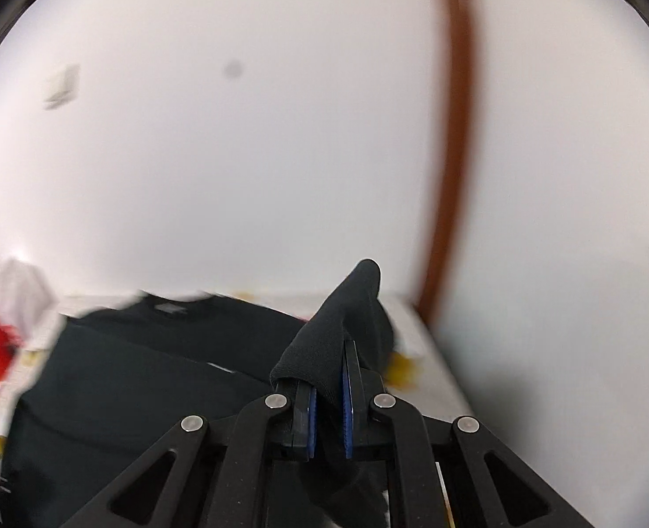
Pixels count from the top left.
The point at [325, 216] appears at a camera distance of 52.3 cm.
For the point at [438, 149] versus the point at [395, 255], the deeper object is the point at [395, 255].
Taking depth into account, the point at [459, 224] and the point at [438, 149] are 15.6 cm apart.
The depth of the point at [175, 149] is 42.4 cm.
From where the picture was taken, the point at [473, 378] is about 42.4 cm away.
